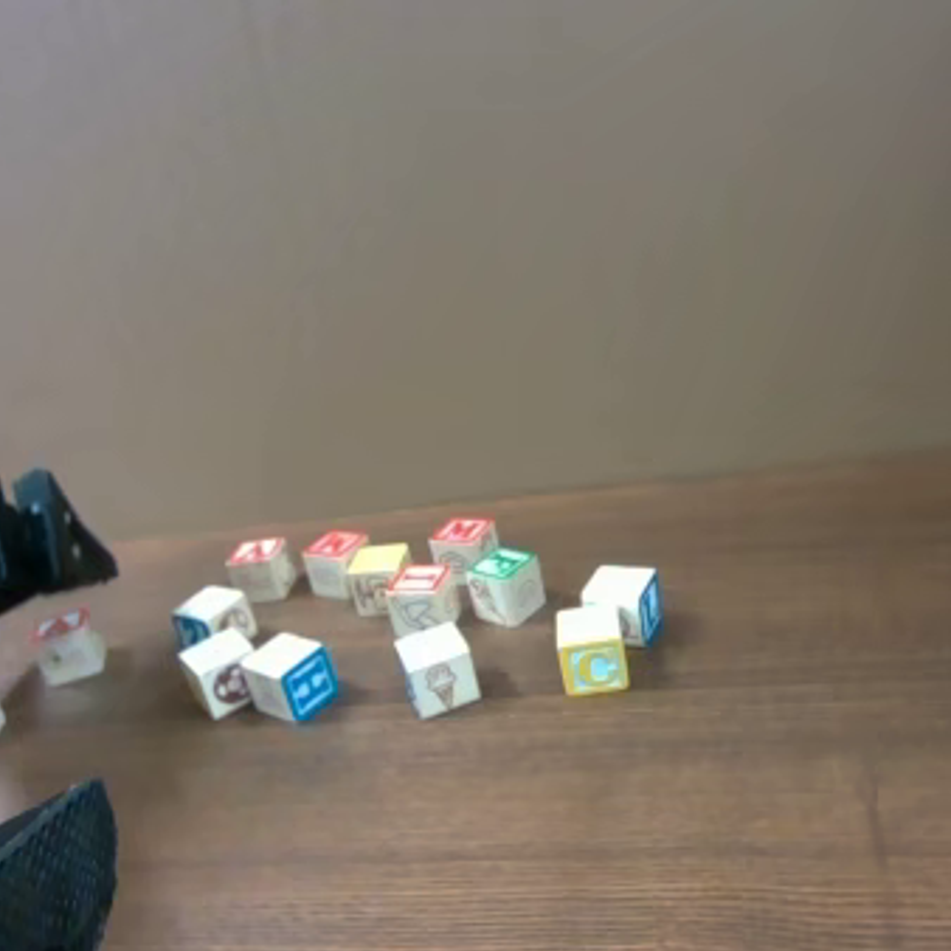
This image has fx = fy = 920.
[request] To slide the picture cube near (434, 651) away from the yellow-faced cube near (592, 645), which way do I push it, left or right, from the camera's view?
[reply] left
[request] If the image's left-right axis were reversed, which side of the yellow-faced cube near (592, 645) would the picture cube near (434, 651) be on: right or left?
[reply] right
